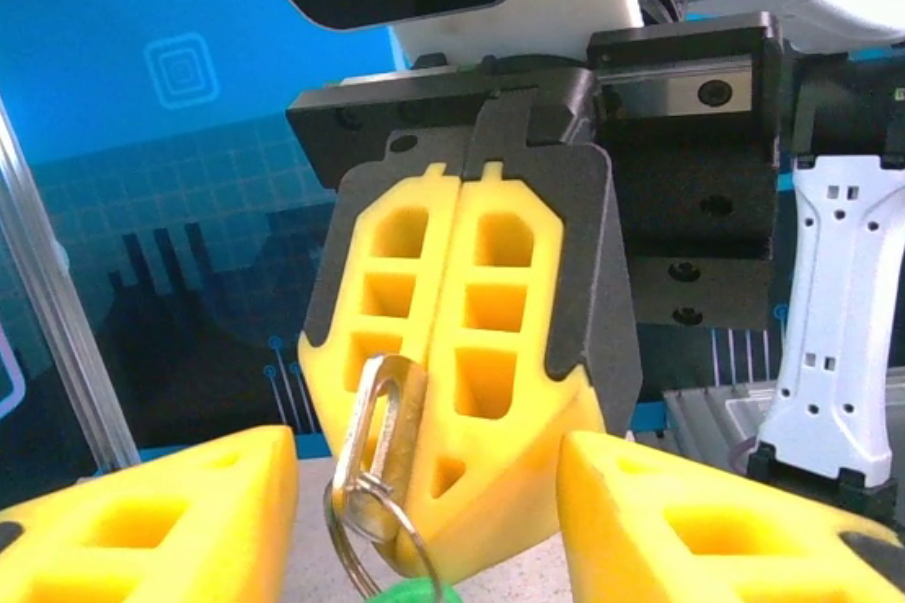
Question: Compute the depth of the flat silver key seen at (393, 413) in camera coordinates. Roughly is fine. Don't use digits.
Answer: Nine centimetres.

